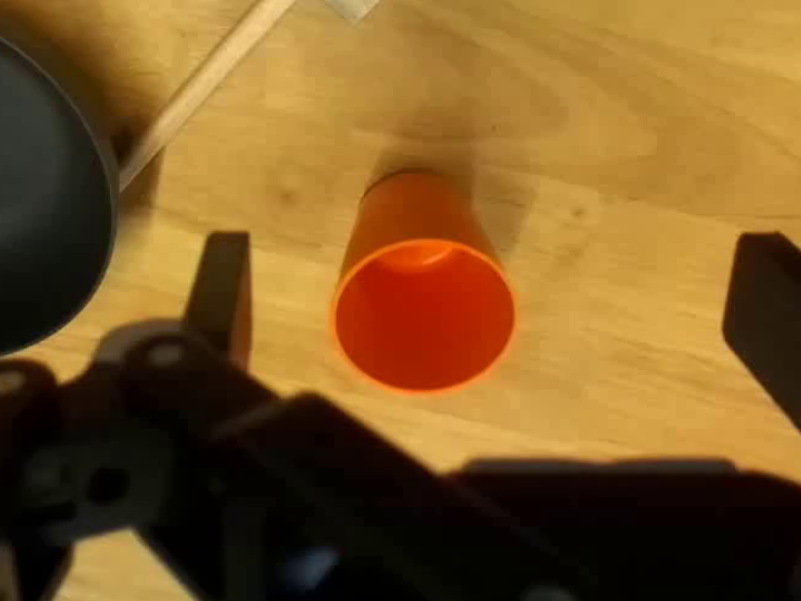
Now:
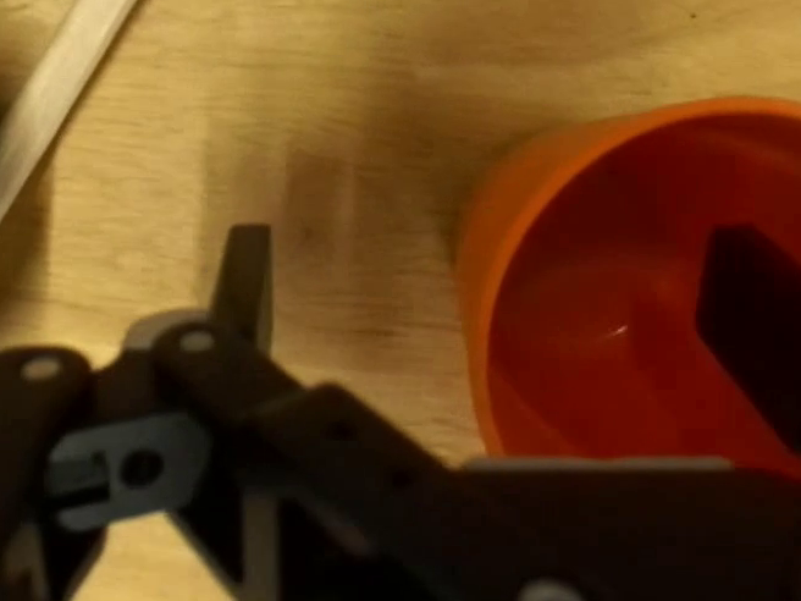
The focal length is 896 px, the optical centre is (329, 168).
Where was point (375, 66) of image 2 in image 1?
[331, 127]
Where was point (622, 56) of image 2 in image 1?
[455, 140]
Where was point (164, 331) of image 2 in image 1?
on the gripper
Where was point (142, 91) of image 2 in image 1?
[213, 120]
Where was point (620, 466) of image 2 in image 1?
on the gripper
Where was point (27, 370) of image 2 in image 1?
on the gripper
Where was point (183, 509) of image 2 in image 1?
on the gripper
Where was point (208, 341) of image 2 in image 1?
on the gripper
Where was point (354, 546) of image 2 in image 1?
on the gripper
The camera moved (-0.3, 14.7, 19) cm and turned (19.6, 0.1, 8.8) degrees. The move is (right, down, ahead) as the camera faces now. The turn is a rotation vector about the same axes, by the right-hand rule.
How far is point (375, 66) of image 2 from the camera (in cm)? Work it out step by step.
Same point in image 1: (331, 127)
Lens distortion: small
Without the rotation = (331, 127) rotated by (-19.6, -0.1, -8.8) degrees = (347, 441)
Shift in y = 441 − 66 = 375 px
Pixels from centre = 441 − 168 = 273 px
Depth = (focal length × move down − pixels from centre × move ahead) ÷ shift = (896 × 14.7 − 273 × 19) ÷ 375 = (13171.2 − 5187) ÷ 375 = 7984.2 ÷ 375 = 21.3 cm
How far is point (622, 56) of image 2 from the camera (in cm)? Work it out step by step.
Same point in image 1: (455, 140)
Lens distortion: small
Without the rotation = (455, 140) rotated by (-19.6, -0.1, -8.8) degrees = (478, 434)
Shift in y = 434 − 56 = 378 px
Pixels from centre = 434 − 168 = 266 px
Depth = (focal length × move down − pixels from centre × move ahead) ÷ shift = (896 × 14.7 − 266 × 19) ÷ 378 = (13171.2 − 5054) ÷ 378 = 8117.2 ÷ 378 = 21.5 cm
